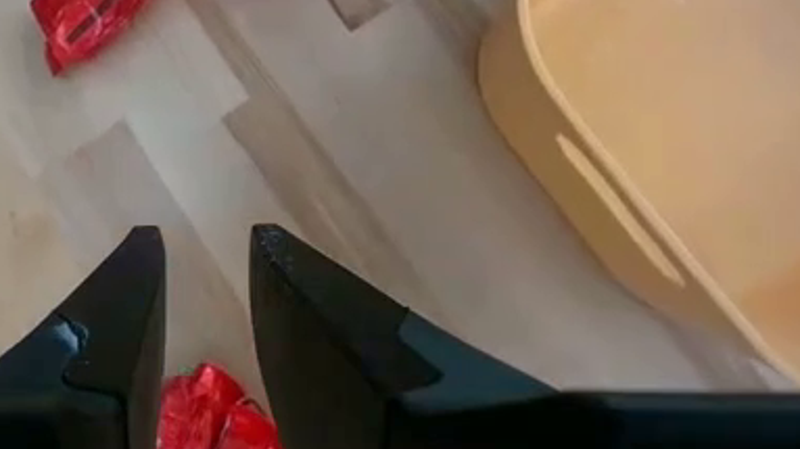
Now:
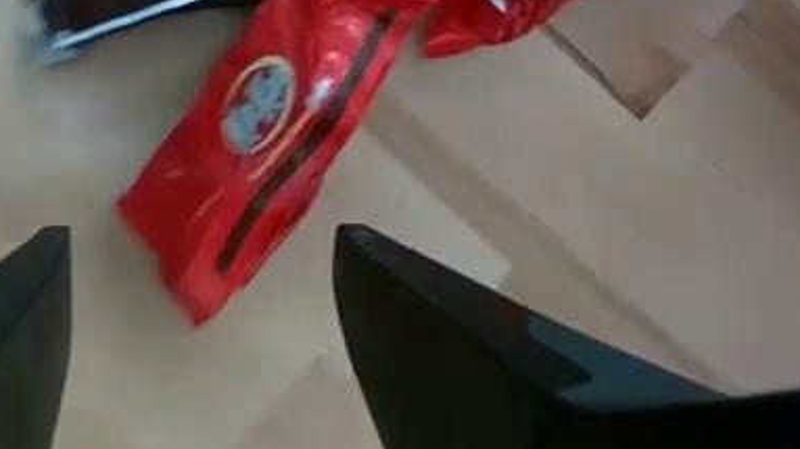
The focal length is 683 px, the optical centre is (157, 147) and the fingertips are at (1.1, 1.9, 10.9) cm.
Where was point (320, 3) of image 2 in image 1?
out of view
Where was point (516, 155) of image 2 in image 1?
[269, 34]
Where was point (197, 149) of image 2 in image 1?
out of view
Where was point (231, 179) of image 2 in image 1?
out of view
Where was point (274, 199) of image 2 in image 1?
[107, 8]
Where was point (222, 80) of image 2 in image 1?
out of view
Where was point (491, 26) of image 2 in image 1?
out of view
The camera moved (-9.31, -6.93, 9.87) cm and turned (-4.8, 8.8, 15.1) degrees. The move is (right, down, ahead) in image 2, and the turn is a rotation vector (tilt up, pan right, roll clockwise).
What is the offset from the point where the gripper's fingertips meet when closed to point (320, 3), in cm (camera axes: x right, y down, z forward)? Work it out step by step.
In image 1: out of view, so can't triangulate
Estimated depth ≈ 13.1 cm
Right of the camera = (x - centre x) * depth / focal length = (320 - 157) * 13.1 / 683 = 3.1 cm
Down from the camera = (y - centre y) * depth / focal length = (3 - 147) * 13.1 / 683 = -2.8 cm
Offset = (right, down, depth) - fingertips = (3.1, -2.8, 13.1) - (1.1, 1.9, 10.9) = (2.0, -4.7, 2.2) cm
Is that point where the fingertips would close? no
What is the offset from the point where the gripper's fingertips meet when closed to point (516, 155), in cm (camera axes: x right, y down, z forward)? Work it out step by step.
In image 1: (269, 34)
Lens distortion: small
Corrected for the turn = (269, 34) rotated by (4.8, -8.8, -15.1) degrees = (124, -36)
Disparity in x = 124 - 516 = -392 px
Pixels from centre = 124 - 157 = -33 px
Depth = (focal length * move right - pixels from centre * move ahead) / disparity = (683 * (-9.31) - (-33) * 9.87) / (-392) = (-6358.73 - (-325.71)) / (-392) = -6033.02 / (-392) = 15.4 cm
Right of the camera = (x - centre x) * depth / focal length = (516 - 157) * 15.4 / 683 = 8.1 cm
Down from the camera = (y - centre y) * depth / focal length = (155 - 147) * 15.4 / 683 = 0.2 cm
Offset = (right, down, depth) - fingertips = (8.1, 0.2, 15.4) - (1.1, 1.9, 10.9) = (7.0, -1.7, 4.5) cm
Is that point where the fingertips would close? no
